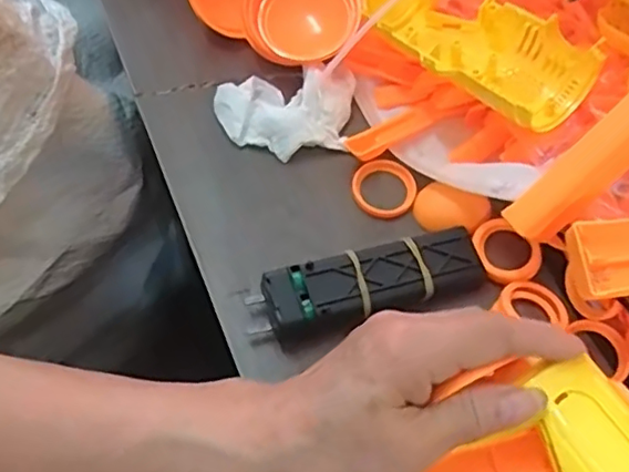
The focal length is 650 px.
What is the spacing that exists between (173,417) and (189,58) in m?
0.252

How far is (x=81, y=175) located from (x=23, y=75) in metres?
0.081

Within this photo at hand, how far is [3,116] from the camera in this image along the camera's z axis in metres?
0.324

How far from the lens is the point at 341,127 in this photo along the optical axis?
37.6cm

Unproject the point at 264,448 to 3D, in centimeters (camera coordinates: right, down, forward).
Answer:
(-1.8, 7.7, 23.6)

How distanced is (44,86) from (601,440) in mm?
309

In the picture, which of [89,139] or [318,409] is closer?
[318,409]

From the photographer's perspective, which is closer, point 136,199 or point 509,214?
point 509,214

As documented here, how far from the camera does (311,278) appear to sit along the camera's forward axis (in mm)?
310

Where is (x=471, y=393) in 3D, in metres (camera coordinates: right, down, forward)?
(0.060, 0.060, 0.247)

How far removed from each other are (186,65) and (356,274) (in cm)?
19.7

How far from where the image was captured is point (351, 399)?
234 mm

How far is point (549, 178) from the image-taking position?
29.5 cm

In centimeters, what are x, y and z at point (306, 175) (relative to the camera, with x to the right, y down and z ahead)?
(-0.5, -3.4, 36.7)

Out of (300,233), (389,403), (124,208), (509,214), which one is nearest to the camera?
(389,403)

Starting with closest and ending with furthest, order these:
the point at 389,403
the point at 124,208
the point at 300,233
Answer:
the point at 389,403
the point at 300,233
the point at 124,208

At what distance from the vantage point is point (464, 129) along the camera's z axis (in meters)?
0.381

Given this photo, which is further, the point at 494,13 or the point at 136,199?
the point at 136,199

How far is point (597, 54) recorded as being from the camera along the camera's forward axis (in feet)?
1.090

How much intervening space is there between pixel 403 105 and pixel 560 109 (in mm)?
92

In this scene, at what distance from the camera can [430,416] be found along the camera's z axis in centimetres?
24.0

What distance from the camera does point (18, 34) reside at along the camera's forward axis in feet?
1.052

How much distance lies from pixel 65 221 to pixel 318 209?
161 mm
